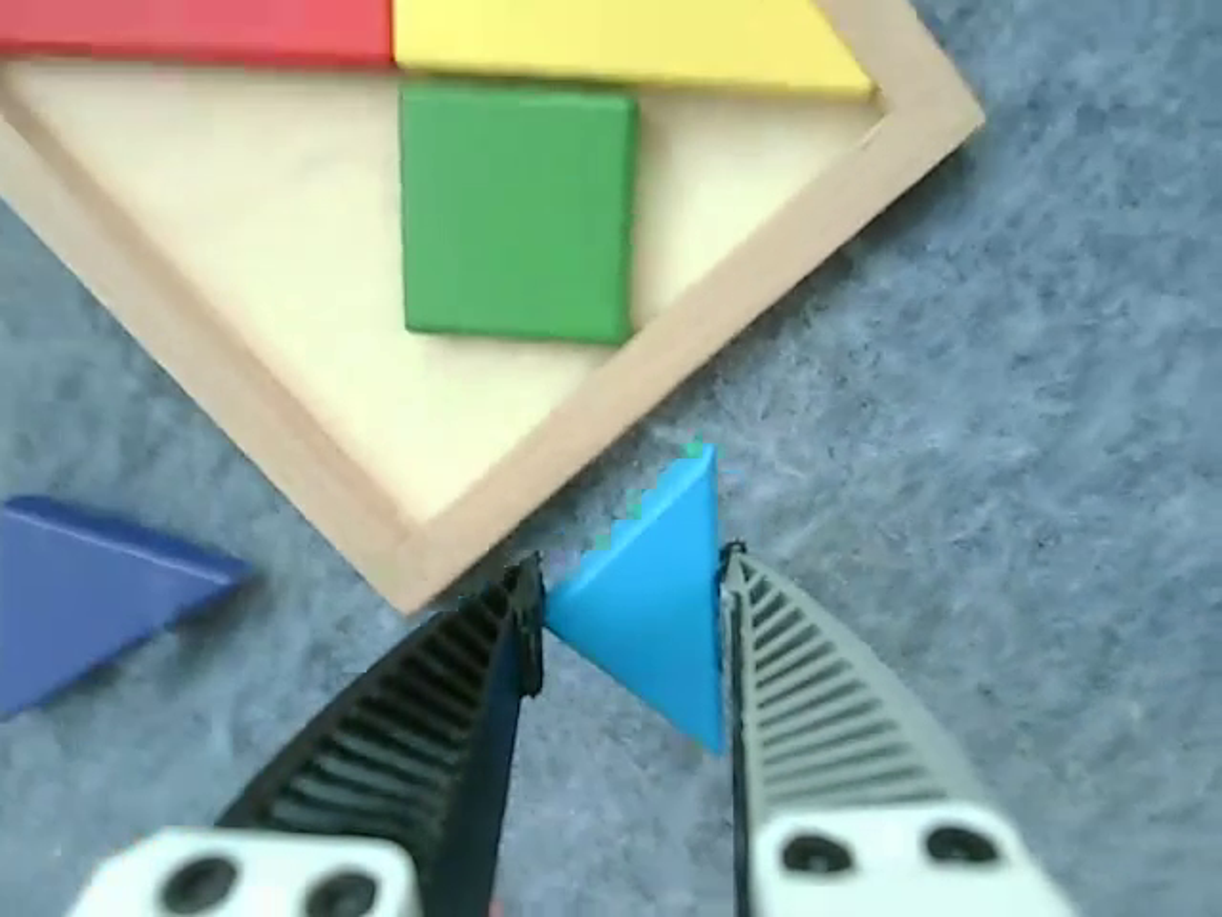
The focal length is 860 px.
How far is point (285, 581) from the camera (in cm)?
16.4
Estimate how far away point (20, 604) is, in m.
0.163
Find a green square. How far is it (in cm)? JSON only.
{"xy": [516, 211], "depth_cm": 13.2}
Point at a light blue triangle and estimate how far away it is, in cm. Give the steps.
Location: (650, 616)
Endpoints: (546, 601), (716, 597)
Size in pixels = √((716 - 546)² + (601 - 597)²) = 170 px
Real size ≈ 2.4 cm
Depth = focal length × real size / size in pixels = 860 × 2.4 / 170 = 12.1 cm
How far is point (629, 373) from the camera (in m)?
0.138
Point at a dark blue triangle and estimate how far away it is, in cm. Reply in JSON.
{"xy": [77, 593], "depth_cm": 16.0}
